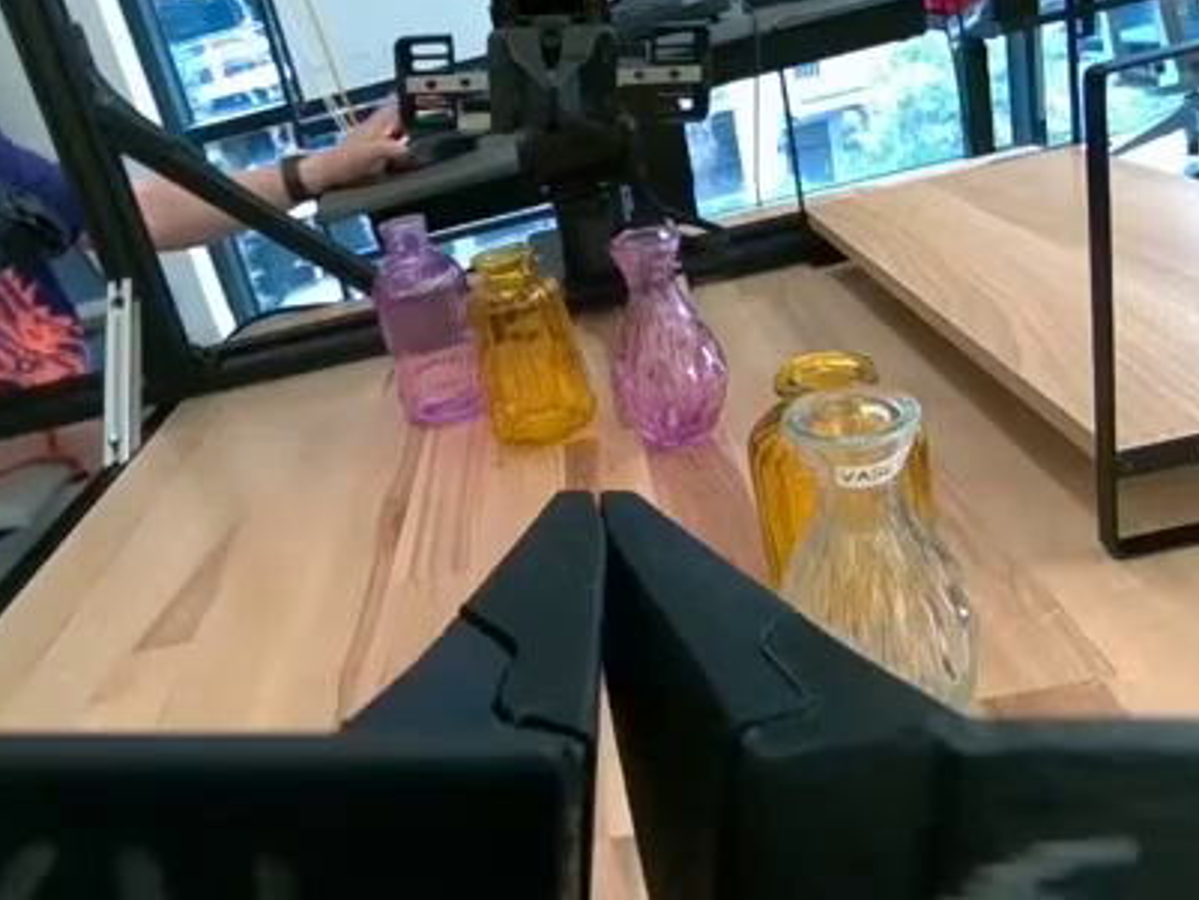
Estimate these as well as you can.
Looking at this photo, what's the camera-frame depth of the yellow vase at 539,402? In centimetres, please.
54.8 centimetres
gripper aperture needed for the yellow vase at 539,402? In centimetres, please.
5.4 centimetres
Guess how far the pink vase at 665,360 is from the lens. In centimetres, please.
49.9 centimetres
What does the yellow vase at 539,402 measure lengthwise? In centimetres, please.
11.4 centimetres
